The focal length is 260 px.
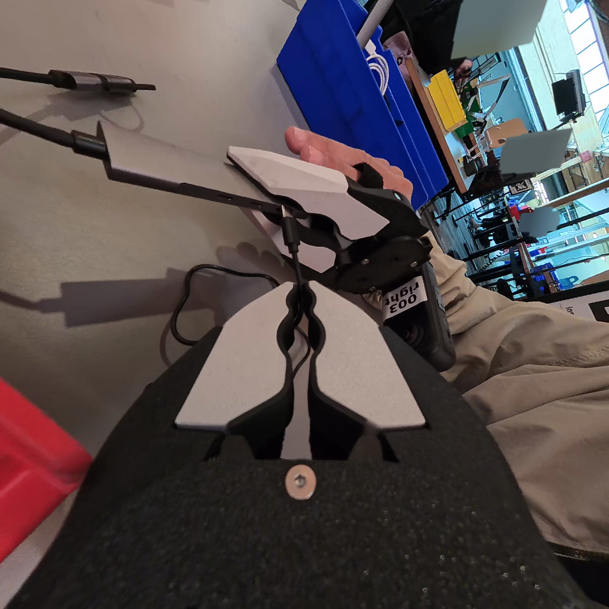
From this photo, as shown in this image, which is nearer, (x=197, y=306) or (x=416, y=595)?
(x=416, y=595)

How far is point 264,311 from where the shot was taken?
0.339 ft

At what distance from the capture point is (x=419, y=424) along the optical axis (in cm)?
6.3

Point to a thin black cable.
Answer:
(291, 237)

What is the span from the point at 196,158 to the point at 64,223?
90 mm

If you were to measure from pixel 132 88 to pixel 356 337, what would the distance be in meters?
0.239

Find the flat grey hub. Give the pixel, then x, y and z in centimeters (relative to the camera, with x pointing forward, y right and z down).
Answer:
(171,165), at (10.3, -5.3, -5.6)

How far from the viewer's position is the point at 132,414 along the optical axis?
2.57 inches

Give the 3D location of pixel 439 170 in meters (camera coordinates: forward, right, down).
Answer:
(0.469, 0.247, -0.245)

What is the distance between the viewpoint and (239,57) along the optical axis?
11.79 inches

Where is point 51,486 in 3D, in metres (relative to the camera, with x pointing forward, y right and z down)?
(0.077, -0.076, 0.055)

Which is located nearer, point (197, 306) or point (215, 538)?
point (215, 538)

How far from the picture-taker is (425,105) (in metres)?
1.363

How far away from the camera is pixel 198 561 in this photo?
0.131 ft

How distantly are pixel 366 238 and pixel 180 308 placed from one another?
0.458 feet

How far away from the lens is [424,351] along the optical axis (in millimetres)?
163

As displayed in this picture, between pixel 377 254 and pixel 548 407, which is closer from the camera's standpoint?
pixel 377 254

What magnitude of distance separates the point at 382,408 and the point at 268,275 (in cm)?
18.4

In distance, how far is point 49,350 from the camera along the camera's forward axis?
0.402 feet
